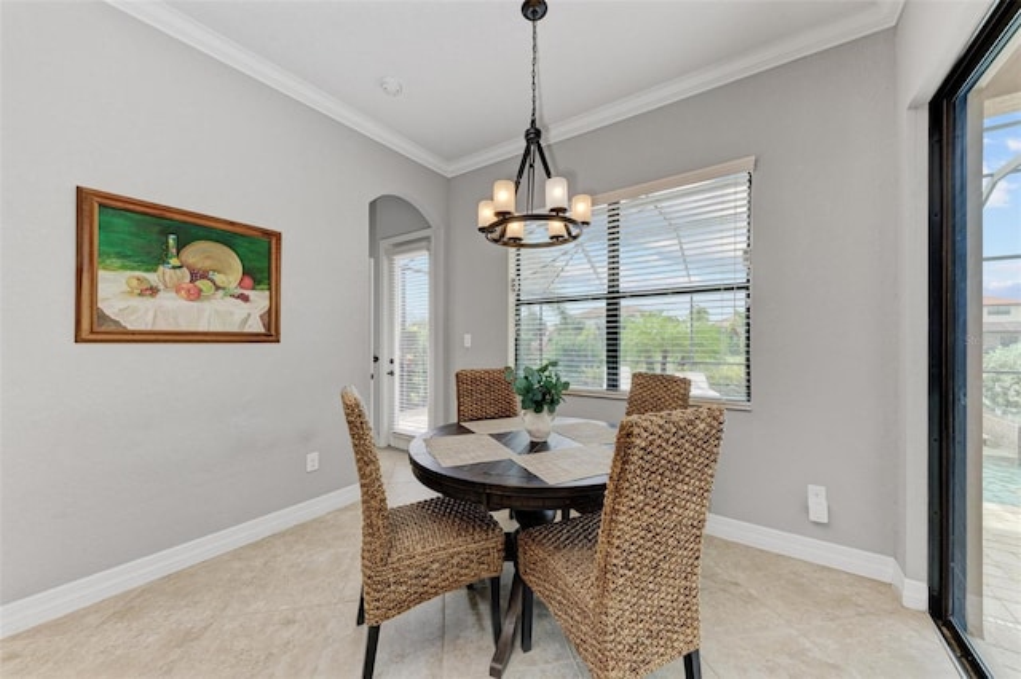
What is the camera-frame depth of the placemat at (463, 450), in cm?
177.0
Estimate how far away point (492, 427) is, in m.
2.27
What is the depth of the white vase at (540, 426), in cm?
187.4
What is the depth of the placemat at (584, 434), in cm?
204.9
